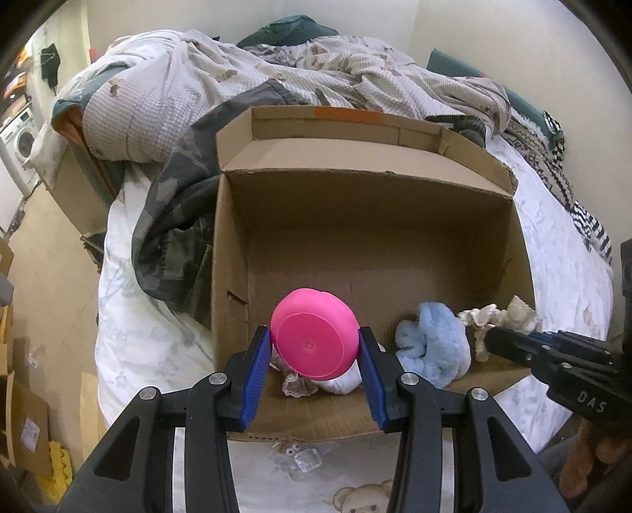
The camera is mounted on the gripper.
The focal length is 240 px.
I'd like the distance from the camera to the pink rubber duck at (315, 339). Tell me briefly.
Approximately 4.3 in.
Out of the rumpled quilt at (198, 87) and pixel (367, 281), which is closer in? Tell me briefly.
Pixel (367, 281) is closer to the camera.
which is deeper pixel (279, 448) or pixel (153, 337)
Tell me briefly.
Pixel (153, 337).
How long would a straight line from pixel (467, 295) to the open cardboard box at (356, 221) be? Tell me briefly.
About 6.8 in, straight-line.
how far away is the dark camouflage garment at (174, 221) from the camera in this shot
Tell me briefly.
That's 9.1 in.
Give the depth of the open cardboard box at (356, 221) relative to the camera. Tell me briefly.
About 9.9 in from the camera.
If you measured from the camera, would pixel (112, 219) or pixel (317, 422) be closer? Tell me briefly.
pixel (317, 422)
